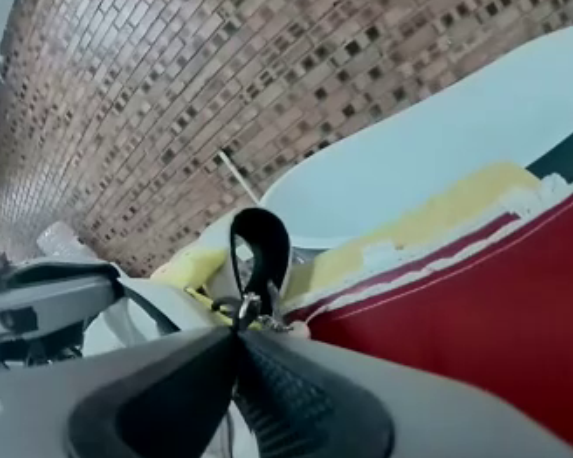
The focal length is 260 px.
relative depth the spot at pixel (x=69, y=124) wrt the spot at pixel (x=355, y=219): 20.6 cm
relative depth the spot at pixel (x=133, y=121) wrt the spot at pixel (x=369, y=187): 15.4 cm
measured depth of the spot at pixel (x=60, y=41): 83.8 cm
lens-to-spot at pixel (x=222, y=124) distance: 104.1 cm
distance camera to the spot at pixel (x=350, y=156): 96.9 cm
real distance the spot at pixel (x=60, y=41) to the spot at pixel (x=222, y=124): 102.3 cm
